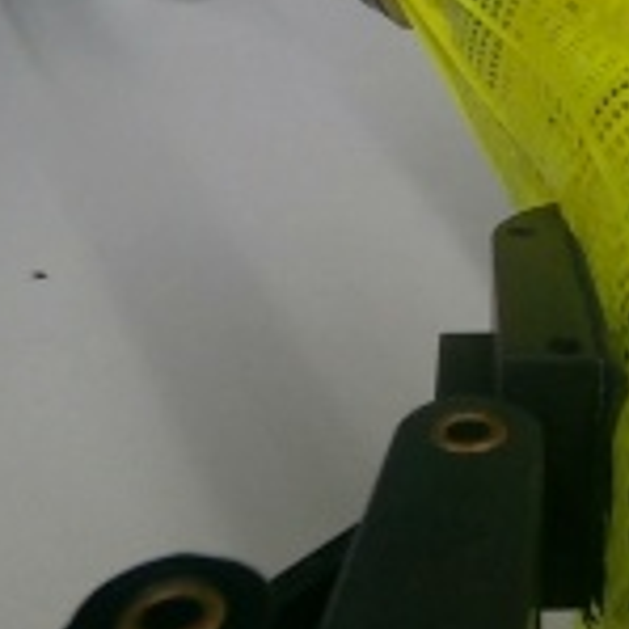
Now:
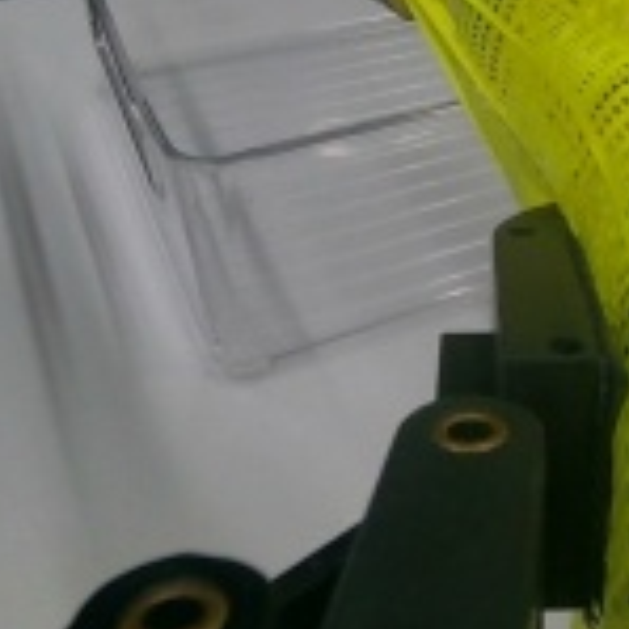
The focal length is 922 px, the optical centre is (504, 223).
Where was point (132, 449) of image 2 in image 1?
[88, 43]
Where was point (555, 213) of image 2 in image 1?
on the gripper
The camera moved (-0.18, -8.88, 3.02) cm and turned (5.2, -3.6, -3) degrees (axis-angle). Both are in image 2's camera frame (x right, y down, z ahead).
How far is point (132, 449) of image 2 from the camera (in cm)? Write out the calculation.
Match in image 1: (88, 43)
Lens distortion: small
With the camera's turn undone = (88, 43) rotated by (-5.2, 3.6, 3) degrees = (169, 113)
Shift in y = 113 − 449 = -336 px
Pixels from centre = 113 − 223 = -110 px
Depth = (focal length × move down − pixels from centre × move ahead) / shift = (922 × (-8.88) − (-110) × 3.02) / (-336) = (-8187.36 − (-332.2)) / (-336) = -7855.16 / (-336) = 23.4 cm
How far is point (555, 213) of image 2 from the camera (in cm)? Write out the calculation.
Match in image 1: it moves with the camera, so can't triangulate
Estimated depth ≈ 9.9 cm
